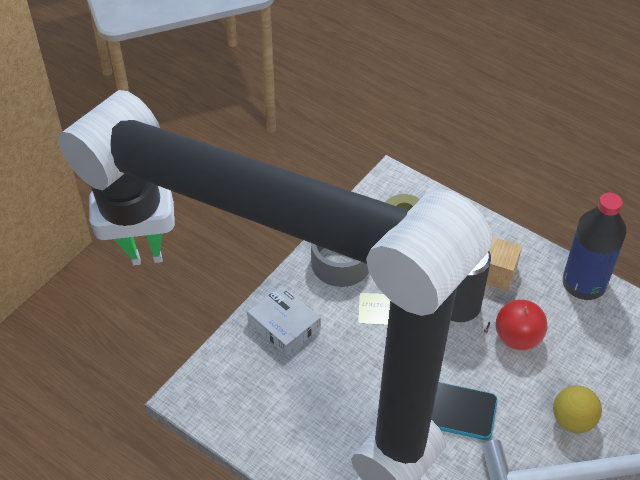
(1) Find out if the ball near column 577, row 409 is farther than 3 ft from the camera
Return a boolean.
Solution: true
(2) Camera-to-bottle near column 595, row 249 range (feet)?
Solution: around 4.8 ft
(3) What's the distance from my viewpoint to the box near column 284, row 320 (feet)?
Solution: around 4.9 ft
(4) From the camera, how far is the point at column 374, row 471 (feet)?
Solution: around 4.0 ft
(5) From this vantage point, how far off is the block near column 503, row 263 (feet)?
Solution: around 5.0 ft
